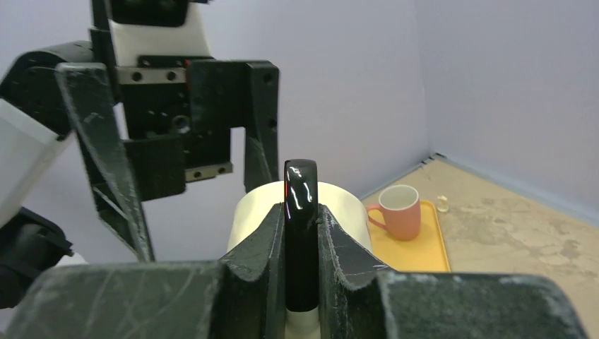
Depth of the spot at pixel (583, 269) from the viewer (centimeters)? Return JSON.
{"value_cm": 51.0}
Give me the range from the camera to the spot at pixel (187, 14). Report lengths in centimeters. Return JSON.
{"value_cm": 18.8}
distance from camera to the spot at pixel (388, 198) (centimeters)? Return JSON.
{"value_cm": 67.0}
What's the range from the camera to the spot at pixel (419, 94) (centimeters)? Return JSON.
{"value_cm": 85.9}
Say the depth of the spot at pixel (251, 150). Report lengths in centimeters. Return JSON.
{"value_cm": 22.4}
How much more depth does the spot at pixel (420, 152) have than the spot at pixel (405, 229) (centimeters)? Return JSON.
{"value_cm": 30.0}
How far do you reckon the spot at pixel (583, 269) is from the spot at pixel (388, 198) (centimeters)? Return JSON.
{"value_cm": 34.4}
